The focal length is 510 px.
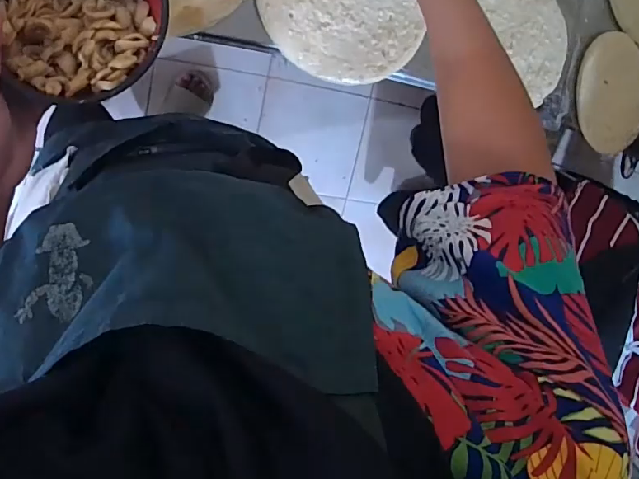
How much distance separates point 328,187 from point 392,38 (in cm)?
89.7

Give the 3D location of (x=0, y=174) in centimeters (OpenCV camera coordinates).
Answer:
(-22.1, -4.3, 30.2)

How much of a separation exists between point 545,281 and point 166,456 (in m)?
0.21

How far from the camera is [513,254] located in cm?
29.0

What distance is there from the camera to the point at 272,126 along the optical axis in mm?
1302

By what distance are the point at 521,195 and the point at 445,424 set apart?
0.606 ft

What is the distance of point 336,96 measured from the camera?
1.32m

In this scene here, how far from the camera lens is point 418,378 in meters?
0.21

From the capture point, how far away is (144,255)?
0.22 meters

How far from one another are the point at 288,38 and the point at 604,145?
60.8 cm

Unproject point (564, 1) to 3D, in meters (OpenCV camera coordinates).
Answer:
(0.365, -0.308, 0.597)

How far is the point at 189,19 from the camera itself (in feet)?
1.52

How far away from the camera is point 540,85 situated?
0.61 metres

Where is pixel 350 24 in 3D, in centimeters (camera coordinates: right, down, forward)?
(4.2, -22.8, 51.3)

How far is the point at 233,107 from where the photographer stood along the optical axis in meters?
1.26

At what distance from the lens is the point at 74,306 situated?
205 millimetres
